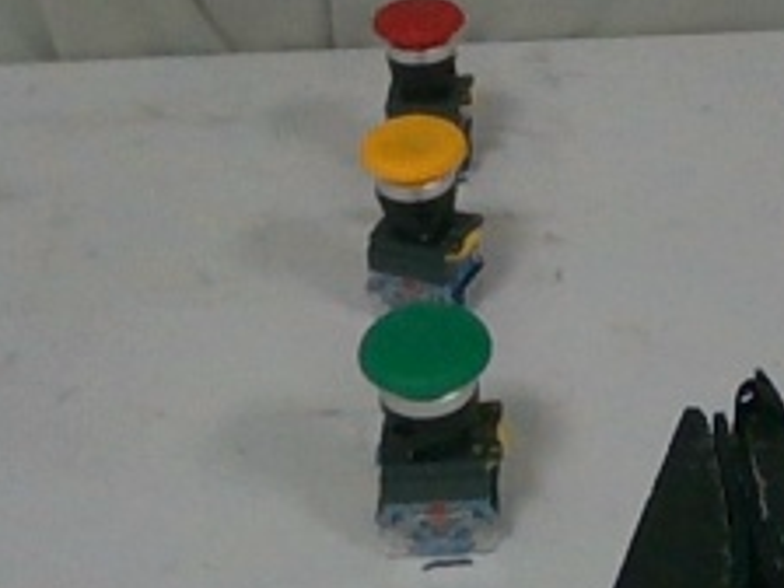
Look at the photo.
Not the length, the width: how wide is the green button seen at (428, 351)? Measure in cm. Around 3.5 cm
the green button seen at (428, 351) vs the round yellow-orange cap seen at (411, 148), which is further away The round yellow-orange cap
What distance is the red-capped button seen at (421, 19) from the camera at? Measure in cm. Around 58.4 cm
